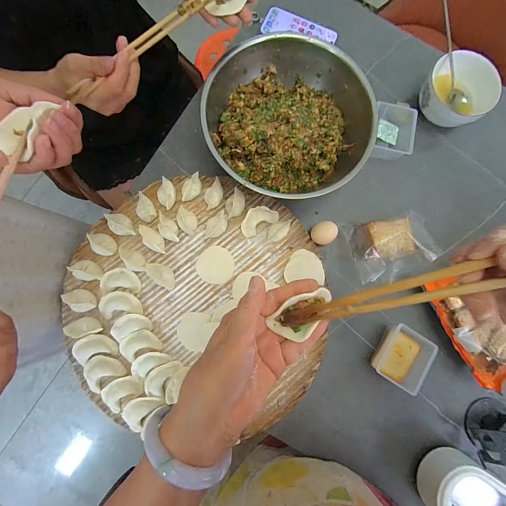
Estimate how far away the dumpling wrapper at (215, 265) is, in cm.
42.9
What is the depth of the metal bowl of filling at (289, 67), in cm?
42.5
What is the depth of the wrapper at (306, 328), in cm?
22.9
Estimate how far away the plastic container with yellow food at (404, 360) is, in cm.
42.2
